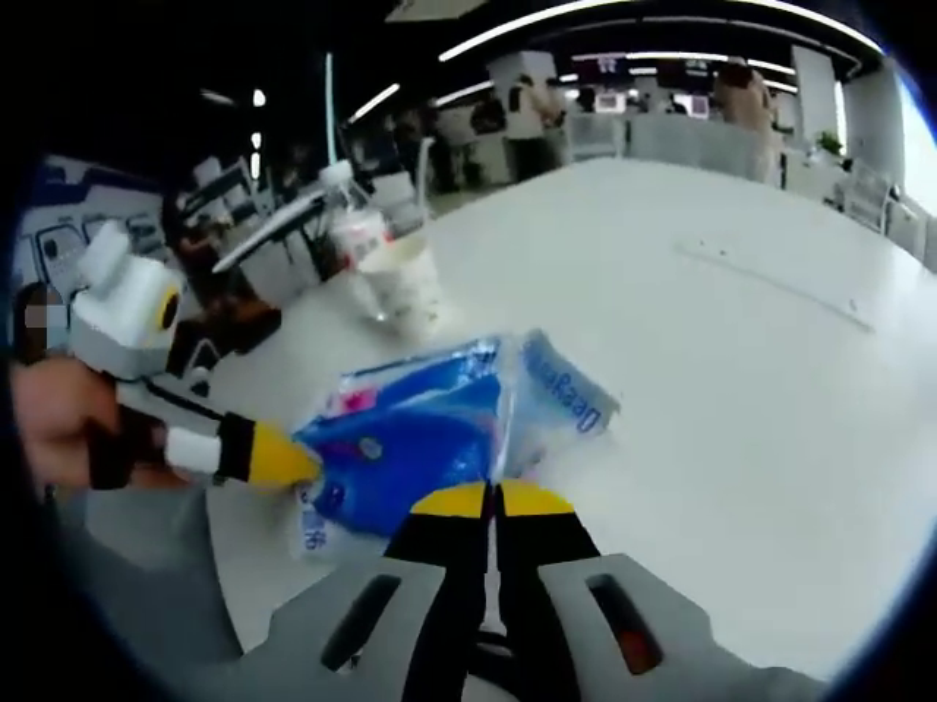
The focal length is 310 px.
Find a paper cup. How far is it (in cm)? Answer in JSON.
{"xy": [398, 271], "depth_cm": 23.2}
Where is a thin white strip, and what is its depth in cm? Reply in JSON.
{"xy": [457, 95], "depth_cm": 316.0}
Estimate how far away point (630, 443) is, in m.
0.160
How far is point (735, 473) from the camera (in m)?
0.121
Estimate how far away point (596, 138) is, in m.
2.230
